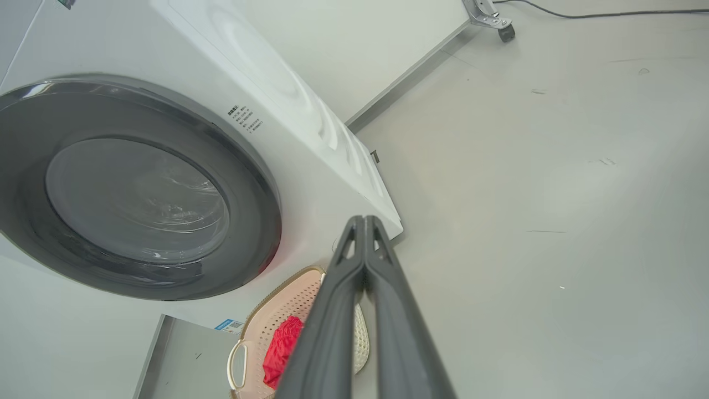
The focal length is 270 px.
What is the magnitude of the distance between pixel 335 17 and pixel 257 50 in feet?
1.415

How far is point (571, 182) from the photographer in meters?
0.475

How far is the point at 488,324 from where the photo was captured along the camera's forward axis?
17.45 inches

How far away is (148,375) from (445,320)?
1.293 m

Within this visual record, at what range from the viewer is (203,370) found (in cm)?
92.8

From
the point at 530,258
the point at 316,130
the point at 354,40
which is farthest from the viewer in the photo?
the point at 354,40

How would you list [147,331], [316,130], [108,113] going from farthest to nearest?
[147,331]
[316,130]
[108,113]

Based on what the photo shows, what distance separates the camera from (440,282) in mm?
545

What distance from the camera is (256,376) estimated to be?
1.957ft

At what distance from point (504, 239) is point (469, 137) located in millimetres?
328

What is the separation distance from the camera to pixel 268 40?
33.33 inches

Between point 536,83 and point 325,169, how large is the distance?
57.8cm

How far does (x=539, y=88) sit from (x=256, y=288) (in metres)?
0.842

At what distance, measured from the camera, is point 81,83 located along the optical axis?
0.334 meters

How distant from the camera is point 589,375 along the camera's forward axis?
32.9cm

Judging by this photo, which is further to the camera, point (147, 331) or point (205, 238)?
point (147, 331)

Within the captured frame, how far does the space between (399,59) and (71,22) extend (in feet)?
2.868

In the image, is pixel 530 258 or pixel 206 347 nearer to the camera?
pixel 530 258

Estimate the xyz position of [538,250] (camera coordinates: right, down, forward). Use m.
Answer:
(0.312, 0.051, 0.452)

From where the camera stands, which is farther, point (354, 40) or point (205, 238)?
point (354, 40)

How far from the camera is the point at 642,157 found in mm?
416

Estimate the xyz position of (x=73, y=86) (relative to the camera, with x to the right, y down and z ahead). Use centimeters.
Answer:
(-36.5, -17.4, 33.2)

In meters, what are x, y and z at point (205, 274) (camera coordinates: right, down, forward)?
(-0.314, 0.113, 0.568)
